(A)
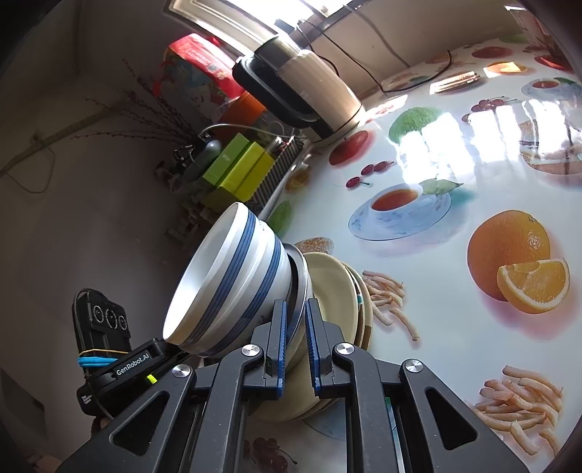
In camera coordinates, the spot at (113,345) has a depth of sixteen centimetres.
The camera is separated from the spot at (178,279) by ninety-eight centimetres.
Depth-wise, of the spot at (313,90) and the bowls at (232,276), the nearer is the bowls at (232,276).
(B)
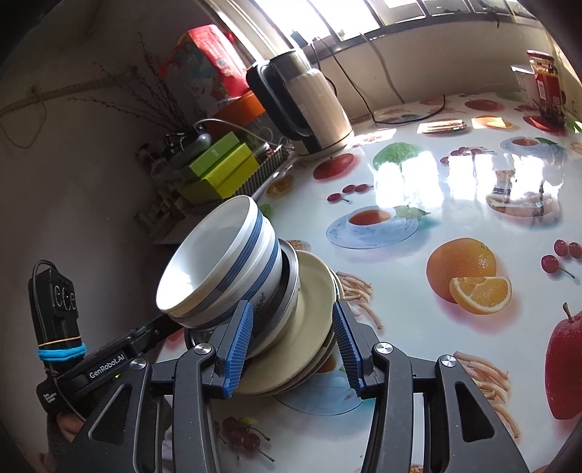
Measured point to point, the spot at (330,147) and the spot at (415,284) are thirty-five centimetres apart.
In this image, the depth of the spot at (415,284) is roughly sixteen centimetres.
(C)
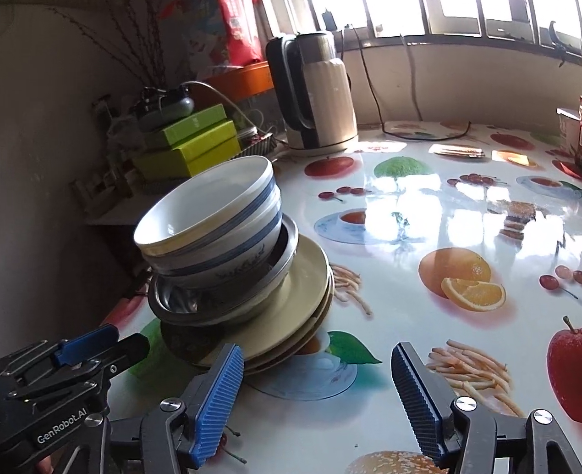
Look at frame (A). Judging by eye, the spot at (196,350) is eleven centimetres from the camera.
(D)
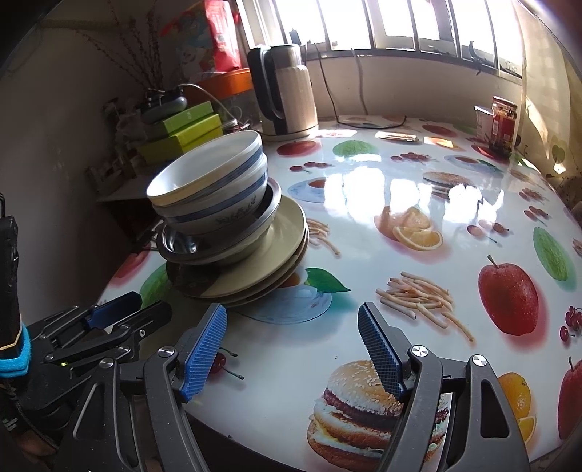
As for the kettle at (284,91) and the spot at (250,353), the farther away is the kettle at (284,91).
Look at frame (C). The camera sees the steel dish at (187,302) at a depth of twenty-one centimetres.
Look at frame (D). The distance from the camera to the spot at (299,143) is forty-four centimetres.
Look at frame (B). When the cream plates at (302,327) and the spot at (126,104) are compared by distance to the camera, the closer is the cream plates at (302,327).
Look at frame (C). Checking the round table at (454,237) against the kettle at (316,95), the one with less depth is the round table.
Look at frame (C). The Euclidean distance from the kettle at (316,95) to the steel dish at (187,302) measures forty-one centimetres.
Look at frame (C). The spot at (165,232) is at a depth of twenty centimetres.
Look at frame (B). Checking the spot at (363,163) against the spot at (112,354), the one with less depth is the spot at (112,354).
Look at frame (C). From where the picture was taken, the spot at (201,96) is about sixty centimetres away.
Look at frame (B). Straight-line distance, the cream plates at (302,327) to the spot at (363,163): twenty-eight centimetres.
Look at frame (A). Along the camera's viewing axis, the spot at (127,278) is eighty-three centimetres out.
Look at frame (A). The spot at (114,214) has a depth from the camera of seventy-nine centimetres.
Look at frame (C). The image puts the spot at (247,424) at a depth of fifteen centimetres.
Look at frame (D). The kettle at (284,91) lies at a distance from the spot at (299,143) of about thirteen centimetres.
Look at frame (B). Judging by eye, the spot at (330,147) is forty-two centimetres from the camera.
